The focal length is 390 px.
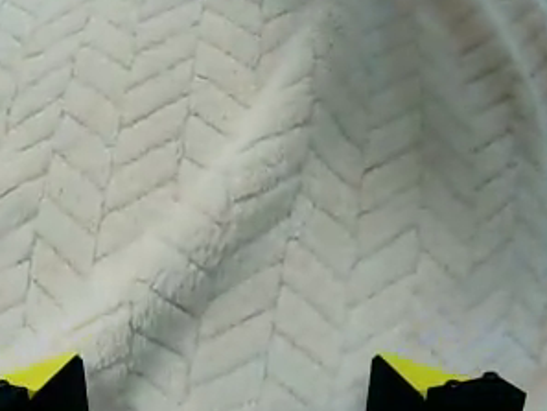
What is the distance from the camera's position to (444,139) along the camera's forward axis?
15.2 cm

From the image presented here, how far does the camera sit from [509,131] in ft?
0.520

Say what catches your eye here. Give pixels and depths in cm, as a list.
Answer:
- towel (225, 124): 14.0 cm

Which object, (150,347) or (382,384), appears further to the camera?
(150,347)

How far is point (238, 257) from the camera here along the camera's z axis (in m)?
0.133

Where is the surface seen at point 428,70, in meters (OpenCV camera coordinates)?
(0.070, -0.059, 0.157)

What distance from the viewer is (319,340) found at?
0.133m

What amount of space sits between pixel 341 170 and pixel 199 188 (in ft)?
0.172

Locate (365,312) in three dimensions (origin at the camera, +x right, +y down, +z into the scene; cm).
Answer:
(3.4, 3.9, 13.7)

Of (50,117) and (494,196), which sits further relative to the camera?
(494,196)

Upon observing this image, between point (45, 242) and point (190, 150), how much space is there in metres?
0.064

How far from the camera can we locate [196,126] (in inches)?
5.47

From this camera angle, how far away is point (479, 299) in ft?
0.472

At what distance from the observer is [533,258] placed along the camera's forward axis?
0.493 feet

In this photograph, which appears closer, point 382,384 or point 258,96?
point 382,384

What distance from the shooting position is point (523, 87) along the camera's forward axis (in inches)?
6.45

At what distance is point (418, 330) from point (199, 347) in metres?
0.083

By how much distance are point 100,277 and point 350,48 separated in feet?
0.435
